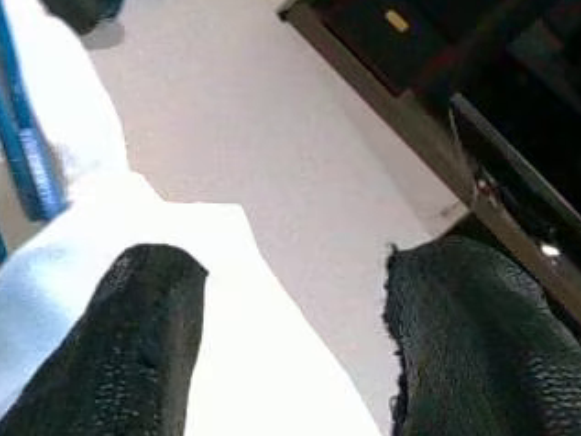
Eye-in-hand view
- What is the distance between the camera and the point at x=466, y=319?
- 3.0 inches
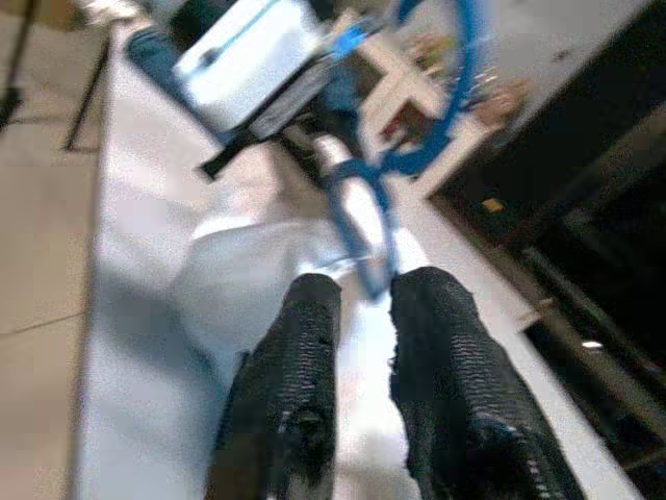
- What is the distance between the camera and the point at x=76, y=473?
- 7.4 inches
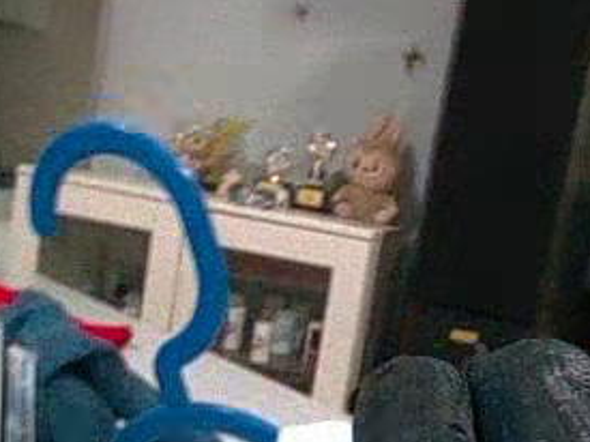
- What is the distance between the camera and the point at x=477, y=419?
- 3.3 inches
